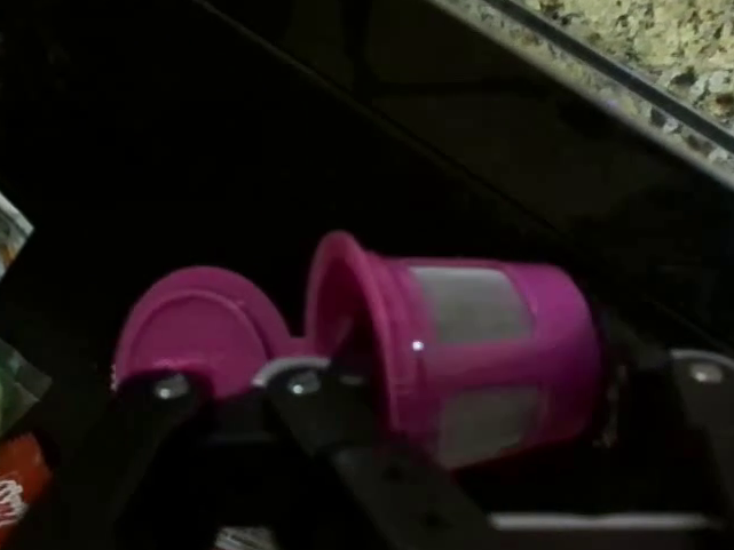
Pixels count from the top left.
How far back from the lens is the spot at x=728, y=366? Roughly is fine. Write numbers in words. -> thirteen centimetres
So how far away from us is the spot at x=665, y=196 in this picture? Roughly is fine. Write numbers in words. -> seventeen centimetres
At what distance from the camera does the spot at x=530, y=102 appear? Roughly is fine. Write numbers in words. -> eighteen centimetres
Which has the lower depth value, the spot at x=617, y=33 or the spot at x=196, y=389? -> the spot at x=196, y=389
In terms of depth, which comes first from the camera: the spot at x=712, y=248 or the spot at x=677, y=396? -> the spot at x=677, y=396
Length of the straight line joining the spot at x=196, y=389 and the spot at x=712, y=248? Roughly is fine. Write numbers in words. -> eleven centimetres
